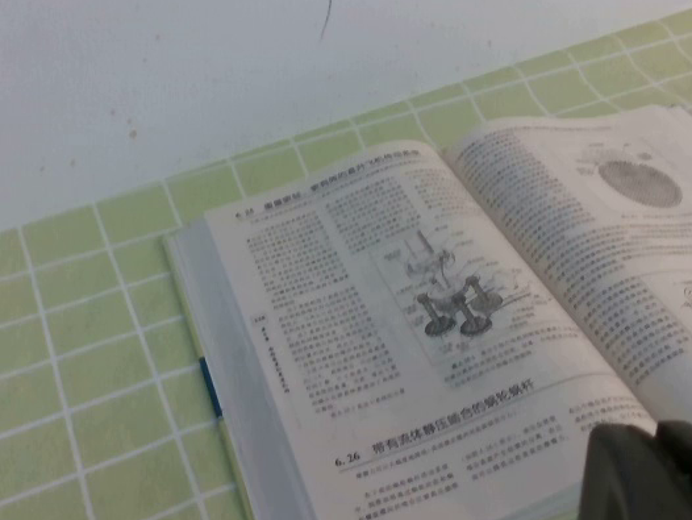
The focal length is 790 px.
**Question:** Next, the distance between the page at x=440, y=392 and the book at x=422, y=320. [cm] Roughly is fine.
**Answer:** approximately 5cm

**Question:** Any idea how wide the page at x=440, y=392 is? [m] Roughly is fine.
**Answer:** approximately 0.16m

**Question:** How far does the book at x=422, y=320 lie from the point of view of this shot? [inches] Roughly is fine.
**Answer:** approximately 17in

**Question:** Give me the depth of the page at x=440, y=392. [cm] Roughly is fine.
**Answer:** approximately 39cm

